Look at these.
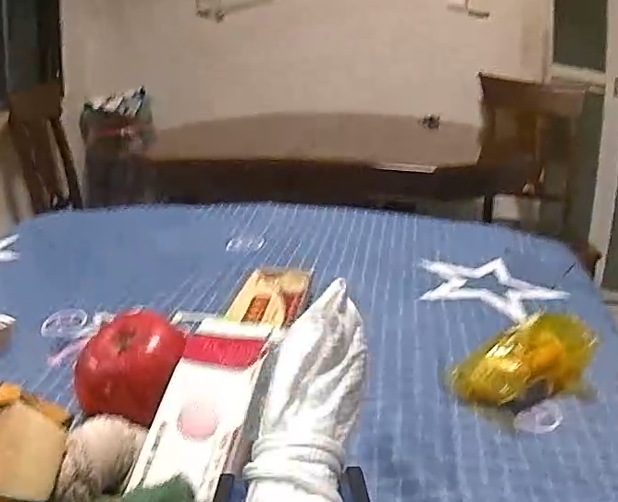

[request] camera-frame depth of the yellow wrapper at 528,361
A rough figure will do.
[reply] approx. 1 foot
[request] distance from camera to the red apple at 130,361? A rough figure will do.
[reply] approx. 1 foot
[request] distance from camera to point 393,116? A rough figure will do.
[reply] approx. 7 feet
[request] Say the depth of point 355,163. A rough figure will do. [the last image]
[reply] approx. 4 feet
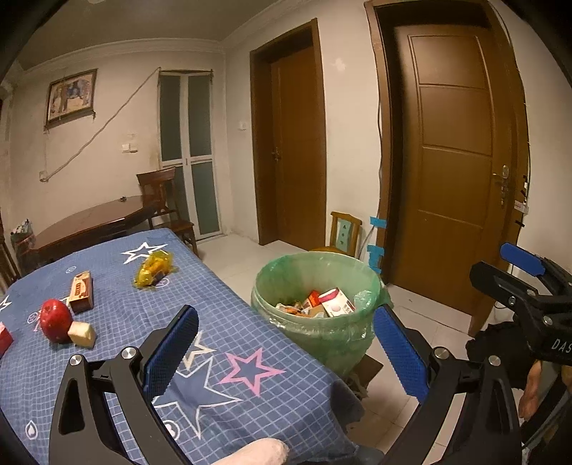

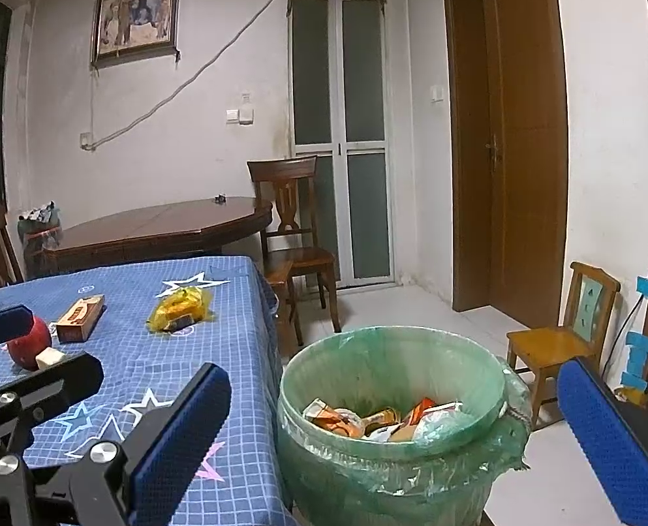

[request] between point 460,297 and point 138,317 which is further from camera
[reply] point 460,297
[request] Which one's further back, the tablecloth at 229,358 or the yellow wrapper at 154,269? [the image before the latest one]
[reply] the yellow wrapper
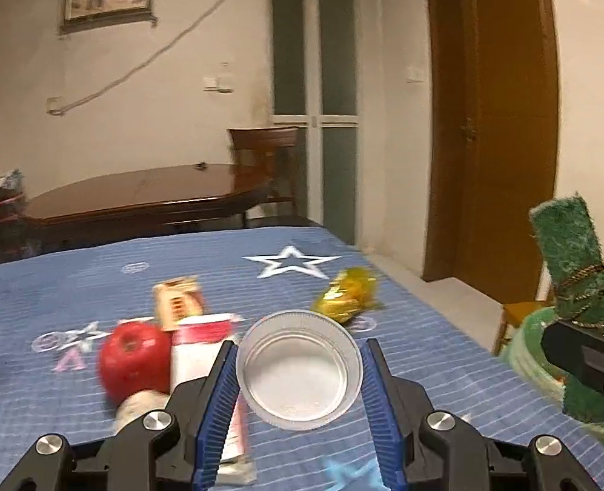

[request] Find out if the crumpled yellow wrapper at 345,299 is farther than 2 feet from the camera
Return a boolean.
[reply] false
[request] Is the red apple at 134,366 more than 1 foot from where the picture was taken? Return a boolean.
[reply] false
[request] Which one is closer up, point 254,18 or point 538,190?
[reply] point 538,190
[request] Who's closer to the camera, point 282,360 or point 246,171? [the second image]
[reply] point 282,360
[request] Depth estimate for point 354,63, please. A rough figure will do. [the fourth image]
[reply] approx. 8 feet
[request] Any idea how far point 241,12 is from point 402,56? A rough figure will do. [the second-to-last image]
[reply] approx. 4 feet
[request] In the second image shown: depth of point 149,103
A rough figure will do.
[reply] approx. 5 feet
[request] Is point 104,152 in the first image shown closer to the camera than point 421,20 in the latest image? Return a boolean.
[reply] false
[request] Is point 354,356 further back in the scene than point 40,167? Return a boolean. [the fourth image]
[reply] false
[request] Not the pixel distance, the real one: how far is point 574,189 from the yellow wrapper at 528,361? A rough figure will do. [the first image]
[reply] approx. 7 feet
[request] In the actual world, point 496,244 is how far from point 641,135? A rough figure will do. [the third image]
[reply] approx. 4 feet
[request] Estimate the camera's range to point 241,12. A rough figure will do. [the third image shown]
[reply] approx. 7 feet
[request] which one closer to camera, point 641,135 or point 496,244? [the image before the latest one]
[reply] point 641,135
